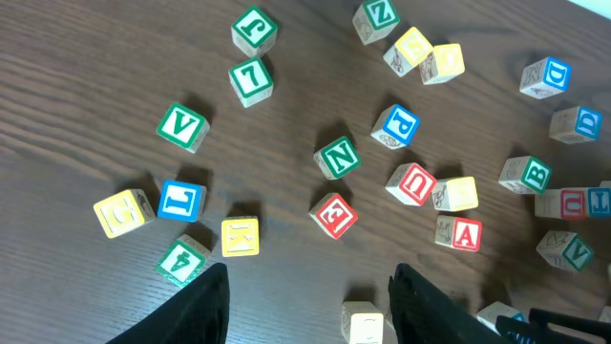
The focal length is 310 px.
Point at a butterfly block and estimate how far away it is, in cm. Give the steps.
Pixel: (563, 248)
Edge pixels: (554, 266), (577, 235)
Span in pixels = √((577 - 554)² + (266 - 235)²) = 39 px
Physical span ≈ 4.0 cm
Distance = focal length × physical span / span in pixels = 310 × 4.0 / 39 = 31.8 cm
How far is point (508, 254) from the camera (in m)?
0.336
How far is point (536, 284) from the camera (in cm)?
34.0
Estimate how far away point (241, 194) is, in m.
0.291
